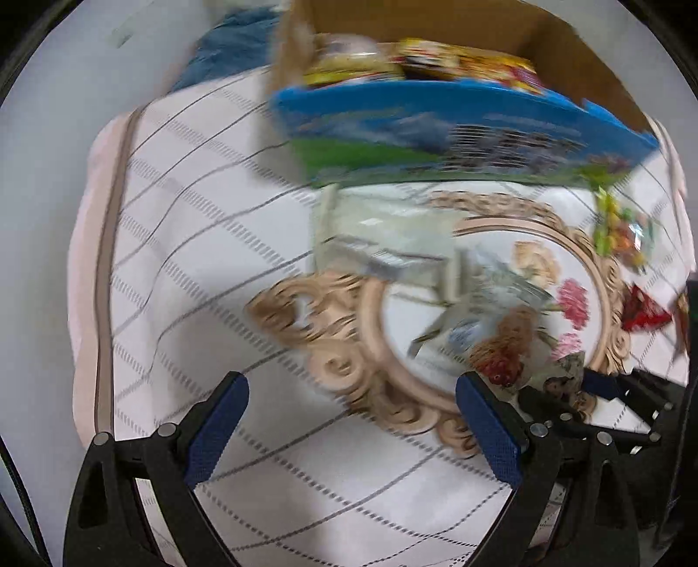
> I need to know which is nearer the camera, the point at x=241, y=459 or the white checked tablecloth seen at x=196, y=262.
the point at x=241, y=459
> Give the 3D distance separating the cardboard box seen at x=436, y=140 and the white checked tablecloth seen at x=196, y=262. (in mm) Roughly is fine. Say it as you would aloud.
one hundred ninety-four millimetres
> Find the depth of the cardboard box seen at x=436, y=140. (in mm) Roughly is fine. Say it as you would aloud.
one hundred fifty-two millimetres
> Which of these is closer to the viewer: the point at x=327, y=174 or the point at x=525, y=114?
the point at x=525, y=114
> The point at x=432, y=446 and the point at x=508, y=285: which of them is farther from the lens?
the point at x=508, y=285
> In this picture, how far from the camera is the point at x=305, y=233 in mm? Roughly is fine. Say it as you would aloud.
two hundred two millimetres
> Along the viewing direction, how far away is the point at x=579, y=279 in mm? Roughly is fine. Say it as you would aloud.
one hundred seventy-nine millimetres
